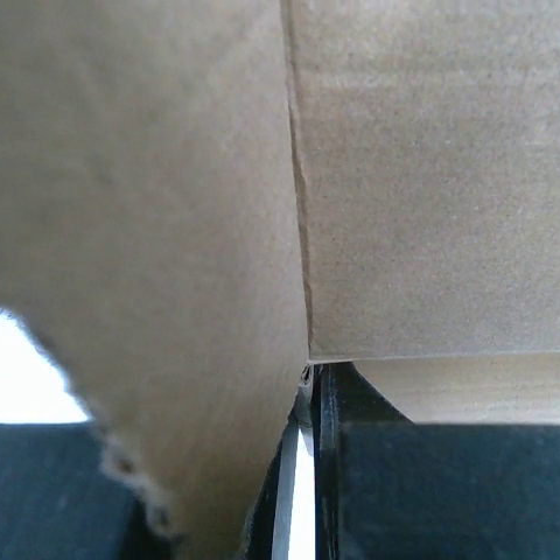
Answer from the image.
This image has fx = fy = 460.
Relative to the gripper, how far over to the left or right is the plain brown cardboard box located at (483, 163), in inches?
Answer:
1.4 inches right
